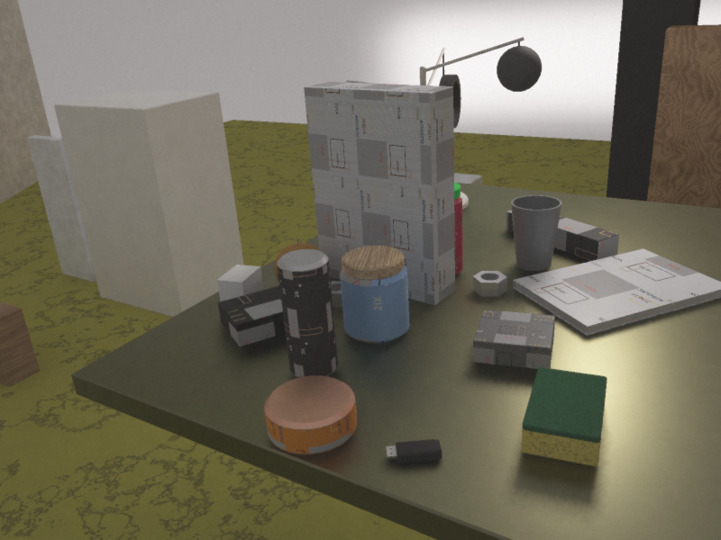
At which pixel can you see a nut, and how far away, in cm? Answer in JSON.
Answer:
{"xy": [489, 283], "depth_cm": 86.0}

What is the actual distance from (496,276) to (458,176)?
6.692 feet

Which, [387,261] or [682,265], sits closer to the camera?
[387,261]

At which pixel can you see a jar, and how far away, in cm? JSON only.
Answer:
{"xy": [375, 293], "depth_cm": 74.1}

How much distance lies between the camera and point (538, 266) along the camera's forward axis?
931mm

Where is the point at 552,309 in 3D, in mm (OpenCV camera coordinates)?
(237, 48, 814)

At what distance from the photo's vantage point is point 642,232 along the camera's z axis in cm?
104.3

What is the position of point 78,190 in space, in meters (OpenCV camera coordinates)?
(-1.157, -0.328, 2.714)

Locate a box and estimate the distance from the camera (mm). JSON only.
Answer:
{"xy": [253, 316], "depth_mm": 791}

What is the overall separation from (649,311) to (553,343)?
0.443ft

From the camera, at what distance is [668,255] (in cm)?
95.5

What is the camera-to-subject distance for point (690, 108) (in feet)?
6.29

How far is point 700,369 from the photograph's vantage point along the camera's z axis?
0.68 meters

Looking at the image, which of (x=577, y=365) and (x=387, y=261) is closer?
(x=577, y=365)

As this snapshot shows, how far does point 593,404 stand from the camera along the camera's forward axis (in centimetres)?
58.6

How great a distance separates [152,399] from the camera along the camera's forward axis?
27.38 inches

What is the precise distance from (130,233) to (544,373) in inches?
90.30

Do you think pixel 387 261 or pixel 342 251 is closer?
pixel 387 261

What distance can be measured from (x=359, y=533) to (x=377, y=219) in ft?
3.22

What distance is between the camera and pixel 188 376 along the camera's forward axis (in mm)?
732
